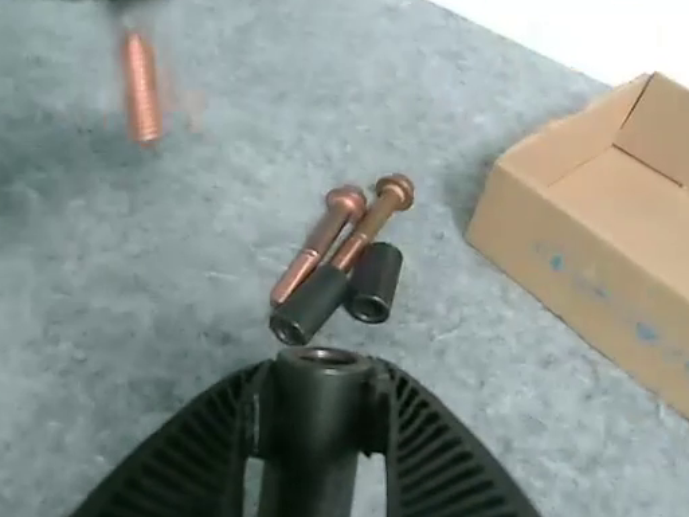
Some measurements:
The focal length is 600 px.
Question: how far away is the black sleeve @ 312,455 from the camera in this shot
A) 6 cm
B) 11 cm
Answer: B

Question: Which one is closer to the lens, pixel 363,51 or pixel 364,414, in this image?
A) pixel 363,51
B) pixel 364,414
Answer: B

Question: What's the camera's distance to pixel 211,255?
A) 6 cm
B) 13 cm
C) 53 cm
D) 26 cm
Answer: D

